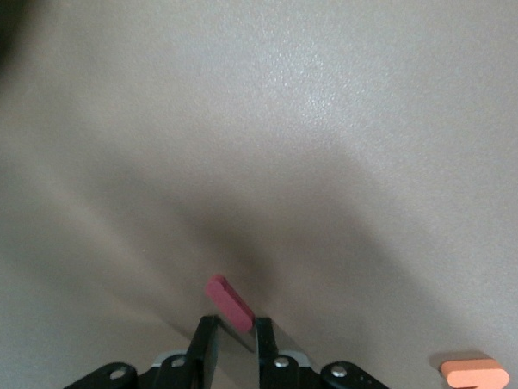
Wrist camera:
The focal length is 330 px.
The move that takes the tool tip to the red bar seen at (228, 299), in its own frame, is 0.003 m left, 0.024 m up and 0.014 m back.
